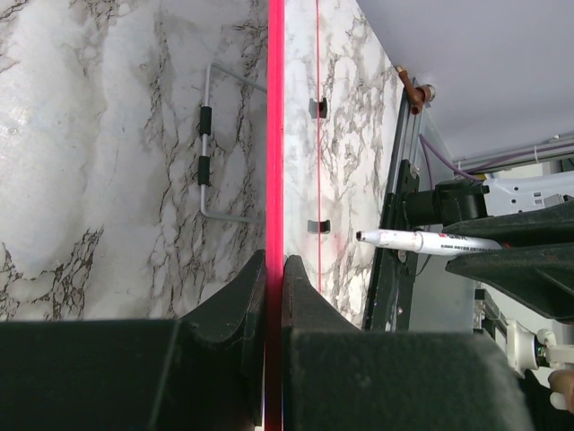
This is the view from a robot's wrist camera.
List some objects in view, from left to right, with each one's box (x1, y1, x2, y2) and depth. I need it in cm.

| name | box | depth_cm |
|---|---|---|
| black plastic clip | [308, 220, 331, 233] | 44.1 |
| black plastic clip | [309, 97, 327, 119] | 47.2 |

